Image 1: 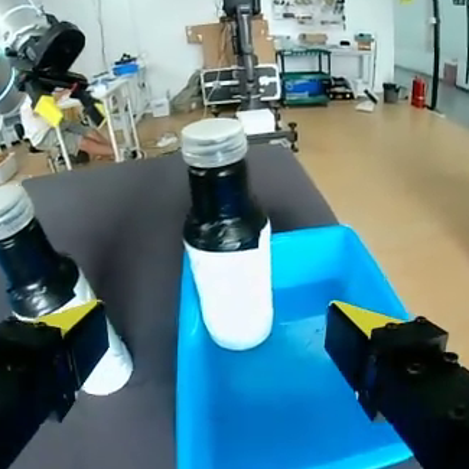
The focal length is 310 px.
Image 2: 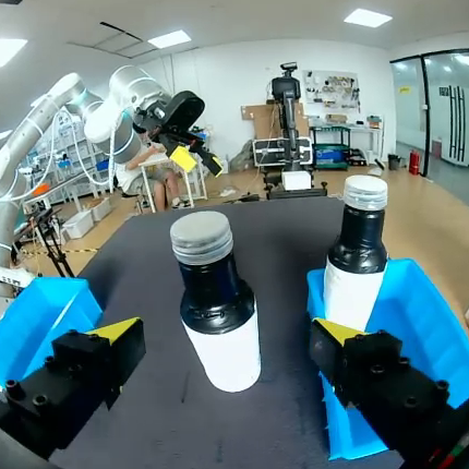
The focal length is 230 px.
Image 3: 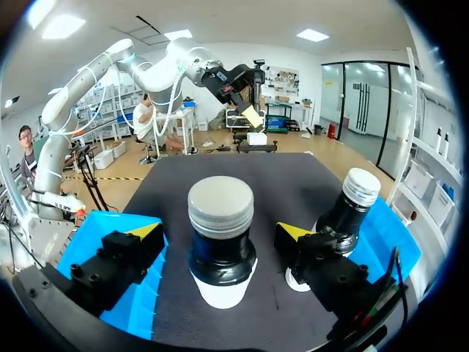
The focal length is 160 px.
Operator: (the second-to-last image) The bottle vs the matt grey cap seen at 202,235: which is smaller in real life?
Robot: The matt grey cap
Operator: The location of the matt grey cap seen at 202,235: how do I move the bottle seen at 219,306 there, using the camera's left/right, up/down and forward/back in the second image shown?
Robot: 8 millimeters to the left, then 49 millimeters up, then 22 millimeters back
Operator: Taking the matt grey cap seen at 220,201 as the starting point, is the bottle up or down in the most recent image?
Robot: Down
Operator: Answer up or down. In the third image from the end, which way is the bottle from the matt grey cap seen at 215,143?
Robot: Down
